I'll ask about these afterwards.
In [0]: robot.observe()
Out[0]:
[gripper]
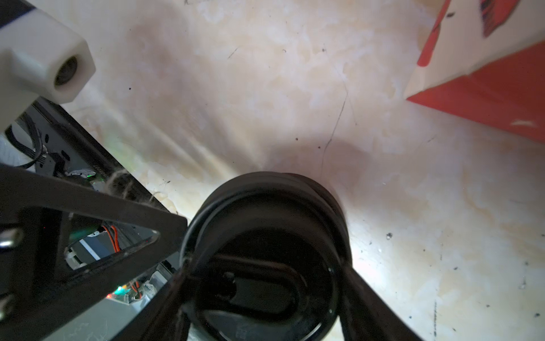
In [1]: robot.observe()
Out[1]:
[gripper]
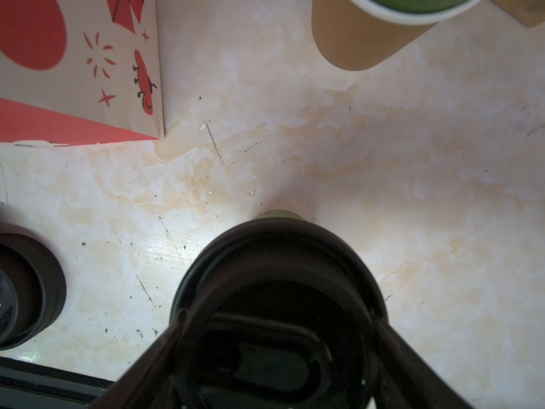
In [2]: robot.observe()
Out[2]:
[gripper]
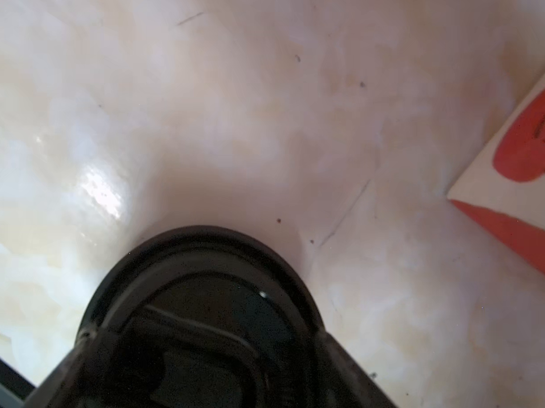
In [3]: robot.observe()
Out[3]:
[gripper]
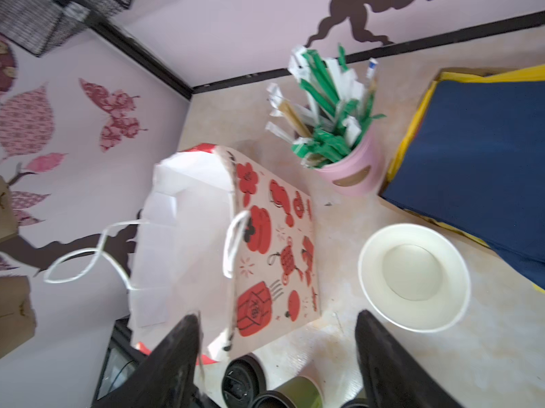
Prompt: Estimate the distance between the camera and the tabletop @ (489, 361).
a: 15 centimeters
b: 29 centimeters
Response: b

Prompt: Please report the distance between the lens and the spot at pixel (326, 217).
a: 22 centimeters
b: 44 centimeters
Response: b

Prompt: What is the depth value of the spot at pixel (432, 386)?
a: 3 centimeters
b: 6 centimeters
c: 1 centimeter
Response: b

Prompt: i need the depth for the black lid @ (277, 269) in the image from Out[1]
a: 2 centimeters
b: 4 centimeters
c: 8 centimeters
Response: c

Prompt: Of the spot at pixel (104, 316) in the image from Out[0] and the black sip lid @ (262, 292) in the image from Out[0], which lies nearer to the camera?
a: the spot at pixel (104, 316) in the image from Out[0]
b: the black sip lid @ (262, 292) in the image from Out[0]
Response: b

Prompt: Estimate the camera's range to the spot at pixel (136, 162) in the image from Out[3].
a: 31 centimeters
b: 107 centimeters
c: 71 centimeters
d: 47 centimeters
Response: c

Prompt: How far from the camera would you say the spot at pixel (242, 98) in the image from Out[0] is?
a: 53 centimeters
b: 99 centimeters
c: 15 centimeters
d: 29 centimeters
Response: c

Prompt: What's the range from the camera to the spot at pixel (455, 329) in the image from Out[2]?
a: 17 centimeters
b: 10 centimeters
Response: a

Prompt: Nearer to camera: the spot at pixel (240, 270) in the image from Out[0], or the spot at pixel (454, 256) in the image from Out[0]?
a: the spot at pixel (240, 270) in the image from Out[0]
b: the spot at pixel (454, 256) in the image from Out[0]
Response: a

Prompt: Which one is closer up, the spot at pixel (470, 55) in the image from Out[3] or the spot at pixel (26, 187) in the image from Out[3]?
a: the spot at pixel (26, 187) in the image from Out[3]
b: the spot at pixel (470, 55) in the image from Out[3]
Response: b

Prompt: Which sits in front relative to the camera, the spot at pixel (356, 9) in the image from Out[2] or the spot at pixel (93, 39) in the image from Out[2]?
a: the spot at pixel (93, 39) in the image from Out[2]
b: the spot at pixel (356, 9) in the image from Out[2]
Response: a

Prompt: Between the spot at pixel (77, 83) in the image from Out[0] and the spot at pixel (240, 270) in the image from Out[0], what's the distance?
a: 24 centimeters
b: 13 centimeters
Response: b

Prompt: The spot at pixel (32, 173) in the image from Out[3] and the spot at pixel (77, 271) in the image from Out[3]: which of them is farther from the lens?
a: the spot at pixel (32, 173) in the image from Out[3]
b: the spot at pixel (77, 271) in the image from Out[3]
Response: b

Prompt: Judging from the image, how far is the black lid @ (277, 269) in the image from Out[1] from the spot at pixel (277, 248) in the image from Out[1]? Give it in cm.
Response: 1 centimeter

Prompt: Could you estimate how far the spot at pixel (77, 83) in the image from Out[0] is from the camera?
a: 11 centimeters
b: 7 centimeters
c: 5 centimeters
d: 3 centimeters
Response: a

